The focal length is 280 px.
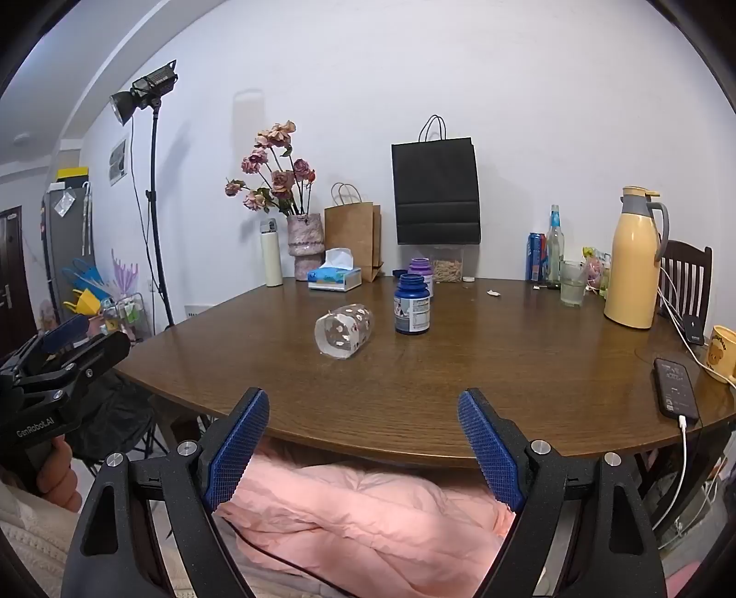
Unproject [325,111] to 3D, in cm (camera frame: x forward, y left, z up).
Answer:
(85.0, 13.8, 73.7)

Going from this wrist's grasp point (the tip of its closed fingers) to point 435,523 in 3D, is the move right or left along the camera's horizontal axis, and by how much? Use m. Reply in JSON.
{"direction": "right", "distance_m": 0.060}

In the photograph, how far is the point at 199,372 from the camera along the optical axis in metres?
0.38

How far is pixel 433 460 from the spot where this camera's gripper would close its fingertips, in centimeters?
14.8

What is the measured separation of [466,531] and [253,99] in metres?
1.44

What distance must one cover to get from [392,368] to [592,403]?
27.2cm

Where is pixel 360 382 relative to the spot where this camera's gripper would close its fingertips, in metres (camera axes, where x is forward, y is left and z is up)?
(0.221, 0.005, -0.053)

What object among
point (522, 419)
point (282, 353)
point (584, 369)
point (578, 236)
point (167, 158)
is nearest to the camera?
point (522, 419)

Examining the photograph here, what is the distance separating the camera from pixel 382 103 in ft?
2.58

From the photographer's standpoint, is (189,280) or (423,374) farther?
(189,280)

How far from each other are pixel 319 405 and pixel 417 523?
17.1cm

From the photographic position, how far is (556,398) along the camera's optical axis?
268 millimetres

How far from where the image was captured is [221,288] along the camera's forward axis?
1249 millimetres

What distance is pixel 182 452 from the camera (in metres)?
0.07

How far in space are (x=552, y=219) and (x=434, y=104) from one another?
541 millimetres

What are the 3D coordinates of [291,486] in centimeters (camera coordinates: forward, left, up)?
(23.3, 7.0, -17.2)

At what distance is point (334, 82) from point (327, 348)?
0.99 metres

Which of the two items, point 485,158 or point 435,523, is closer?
point 435,523

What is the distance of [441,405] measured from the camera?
0.29 meters

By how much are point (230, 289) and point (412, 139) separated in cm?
101.0

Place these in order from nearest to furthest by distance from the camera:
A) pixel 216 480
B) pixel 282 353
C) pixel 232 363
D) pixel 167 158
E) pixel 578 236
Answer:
pixel 216 480 → pixel 232 363 → pixel 282 353 → pixel 578 236 → pixel 167 158

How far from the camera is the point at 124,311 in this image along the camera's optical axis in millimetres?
1342

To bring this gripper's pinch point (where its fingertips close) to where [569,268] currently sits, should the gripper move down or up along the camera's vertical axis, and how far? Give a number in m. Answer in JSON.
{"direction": "up", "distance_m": 0.139}

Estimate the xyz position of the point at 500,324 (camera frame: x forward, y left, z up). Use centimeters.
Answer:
(49.4, -26.1, -2.6)

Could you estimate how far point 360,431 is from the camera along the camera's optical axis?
0.26 m

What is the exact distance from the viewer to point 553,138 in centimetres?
65.1

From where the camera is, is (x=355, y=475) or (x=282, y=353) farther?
(x=282, y=353)
